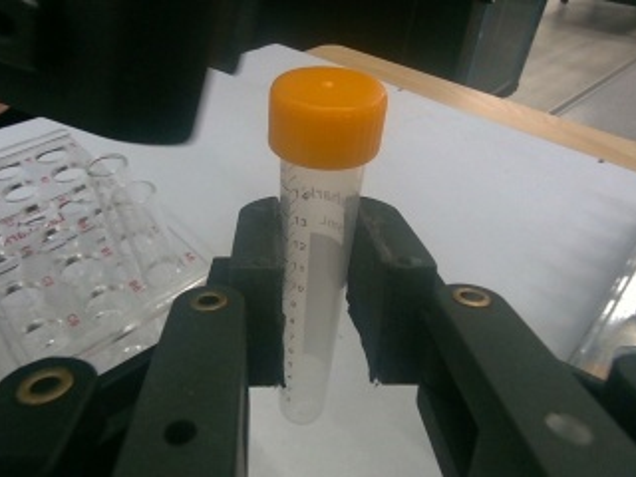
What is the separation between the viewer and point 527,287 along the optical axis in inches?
10.39

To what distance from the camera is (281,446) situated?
0.613 ft

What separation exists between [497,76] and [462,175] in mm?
1691

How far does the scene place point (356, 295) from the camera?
94mm

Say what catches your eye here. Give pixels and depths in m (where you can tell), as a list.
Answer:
- clear rack (62, 247)
- held tube (320, 247): 0.086 m
- orange cap (326, 114): 0.065 m

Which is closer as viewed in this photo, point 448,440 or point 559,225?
point 448,440

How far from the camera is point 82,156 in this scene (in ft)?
0.738

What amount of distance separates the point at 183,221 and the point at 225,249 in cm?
4.3

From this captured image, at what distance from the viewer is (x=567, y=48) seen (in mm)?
2723

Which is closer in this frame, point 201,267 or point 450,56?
point 201,267

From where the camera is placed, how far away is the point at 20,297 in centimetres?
15.5

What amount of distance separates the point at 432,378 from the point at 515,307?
0.199m

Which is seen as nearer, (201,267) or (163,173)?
(201,267)

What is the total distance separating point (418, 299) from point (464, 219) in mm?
245

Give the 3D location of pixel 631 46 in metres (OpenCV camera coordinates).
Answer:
(1.895, -1.169, 2.773)

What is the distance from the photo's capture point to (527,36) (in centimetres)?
181.3

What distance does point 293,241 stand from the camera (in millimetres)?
86

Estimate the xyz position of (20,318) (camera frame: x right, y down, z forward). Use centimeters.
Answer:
(-10.8, 2.9, 14.8)
